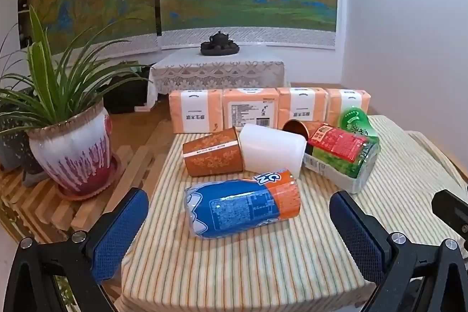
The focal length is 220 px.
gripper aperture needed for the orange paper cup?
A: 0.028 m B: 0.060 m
B

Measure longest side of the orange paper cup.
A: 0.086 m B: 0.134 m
A

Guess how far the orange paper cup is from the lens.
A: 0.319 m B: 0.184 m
A

